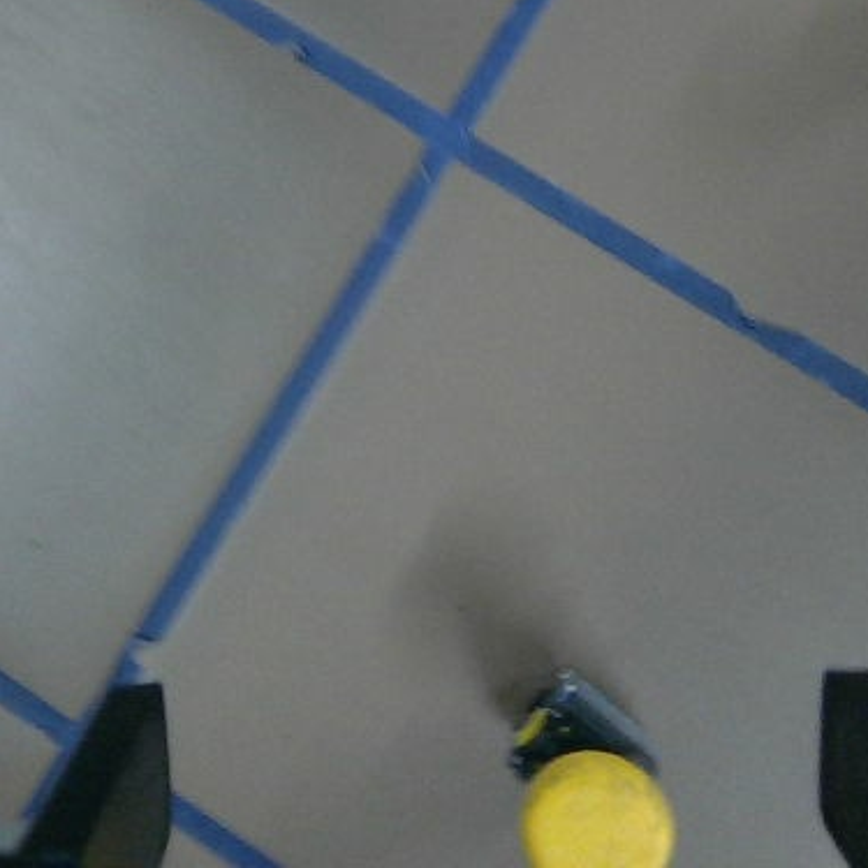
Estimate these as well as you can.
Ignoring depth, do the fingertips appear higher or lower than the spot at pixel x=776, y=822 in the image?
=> higher
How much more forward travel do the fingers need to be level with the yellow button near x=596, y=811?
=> 11.0 centimetres
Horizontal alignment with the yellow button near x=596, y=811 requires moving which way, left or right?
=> right
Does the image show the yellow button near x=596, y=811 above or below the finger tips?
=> below
